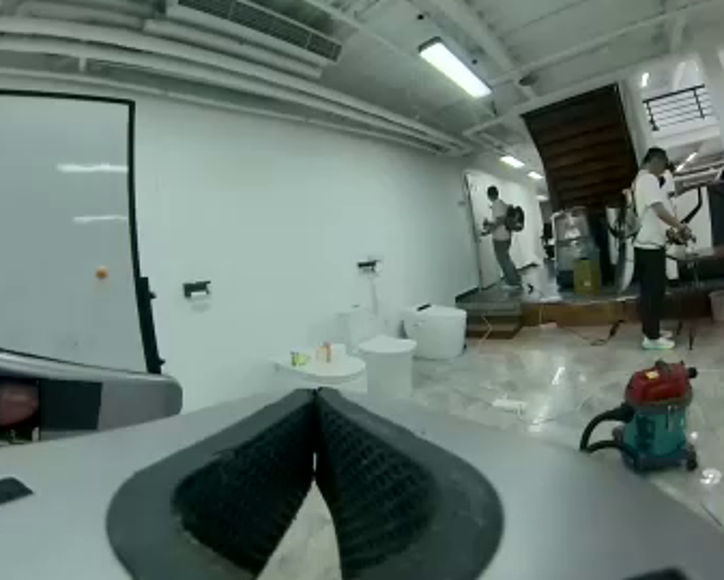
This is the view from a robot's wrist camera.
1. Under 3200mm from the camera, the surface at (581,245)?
No.
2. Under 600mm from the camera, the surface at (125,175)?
No.
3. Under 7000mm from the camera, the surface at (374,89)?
Yes.
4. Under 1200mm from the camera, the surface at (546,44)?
No.
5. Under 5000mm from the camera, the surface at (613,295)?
Yes.
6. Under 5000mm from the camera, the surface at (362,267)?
Yes.
